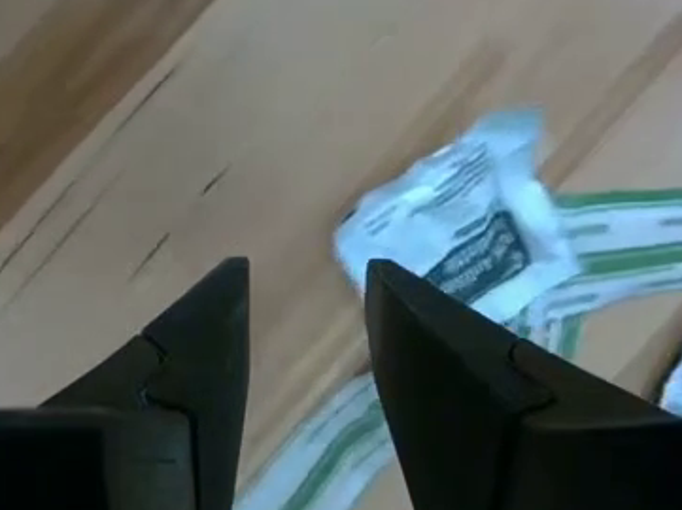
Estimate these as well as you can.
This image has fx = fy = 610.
1. left or right of the gripper, the green strip located at [337, 454]?
right
2. Determine the left-right offset of the white printed packet located at [648, 235] from the fingertips. A rough figure will do.
11 cm right
3. I'd like to know the vertical offset, gripper frame, from my fingers' line to the green strip located at [337, 454]. A rough figure will do.
6 cm down
4. How much further along its pointing direction must the tool tip go to reach the level of the white printed packet located at [648, 235]? A rough figure will do.
around 7 cm
